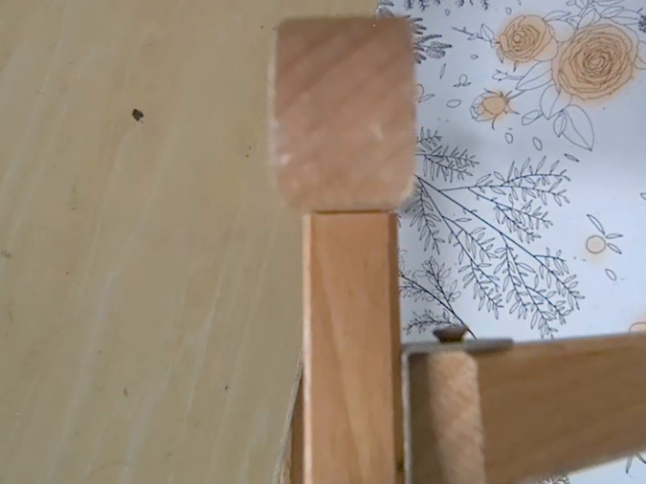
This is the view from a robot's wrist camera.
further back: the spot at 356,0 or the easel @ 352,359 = The spot at 356,0.
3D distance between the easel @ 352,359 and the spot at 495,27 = 301 mm.
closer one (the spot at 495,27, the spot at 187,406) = The spot at 187,406.
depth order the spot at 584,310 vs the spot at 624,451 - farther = The spot at 584,310.
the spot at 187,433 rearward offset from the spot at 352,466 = 138 mm.
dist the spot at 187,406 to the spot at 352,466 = 149 mm.
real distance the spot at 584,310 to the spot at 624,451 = 192 mm.
